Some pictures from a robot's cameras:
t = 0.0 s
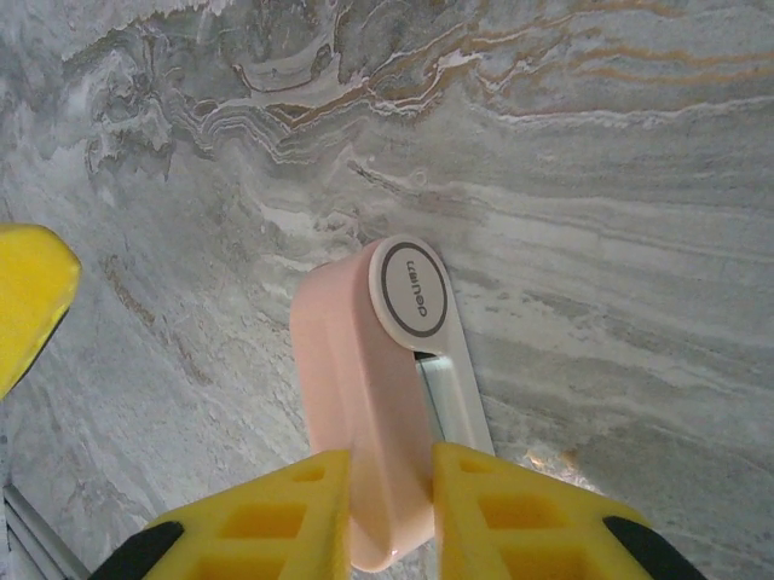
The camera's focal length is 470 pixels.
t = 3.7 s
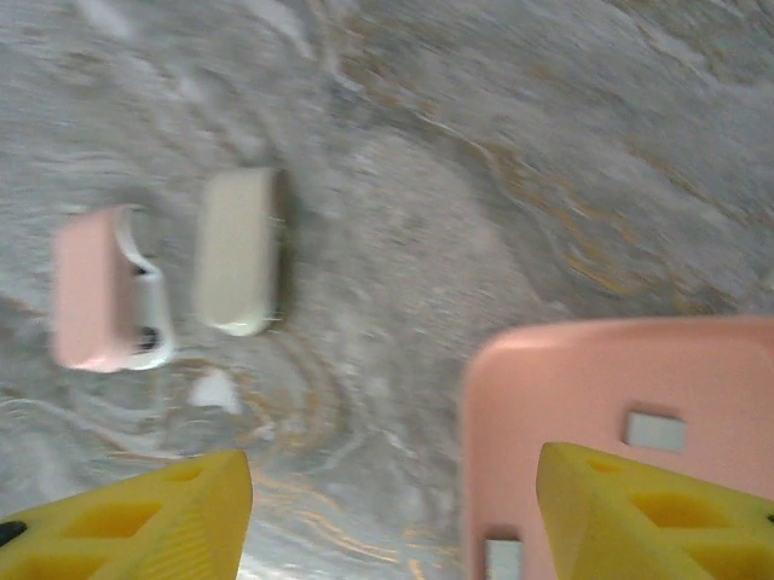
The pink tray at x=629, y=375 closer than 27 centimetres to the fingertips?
Yep.
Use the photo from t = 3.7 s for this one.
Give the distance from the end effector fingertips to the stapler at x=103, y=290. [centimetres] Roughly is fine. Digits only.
13
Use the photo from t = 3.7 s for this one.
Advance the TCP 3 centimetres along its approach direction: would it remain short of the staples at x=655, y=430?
Yep.
